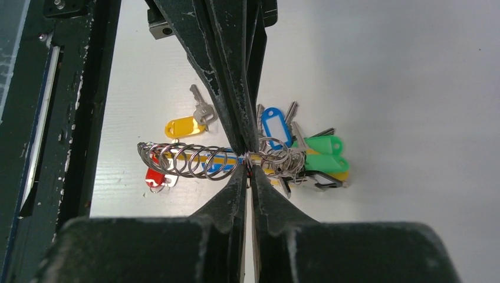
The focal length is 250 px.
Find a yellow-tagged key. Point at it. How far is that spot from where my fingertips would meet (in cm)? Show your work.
Where the fingertips would meet: pixel (249, 171), depth ~ 14.9 cm
Yellow-tagged key: pixel (183, 127), depth ~ 28.3 cm
Forward = object depth - fingertip depth = 28.3 - 14.9 = 13.4 cm
Right of the fingertips ~ -7.5 cm
Down from the fingertips ~ -3.4 cm
Straight-line distance = sqrt(forward**2 + right**2 + down**2) = sqrt(13.4**2 + (-7.5)**2 + (-3.4)**2) = 15.7 cm
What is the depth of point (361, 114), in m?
0.249
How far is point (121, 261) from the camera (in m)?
0.030
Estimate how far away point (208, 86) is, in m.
0.117
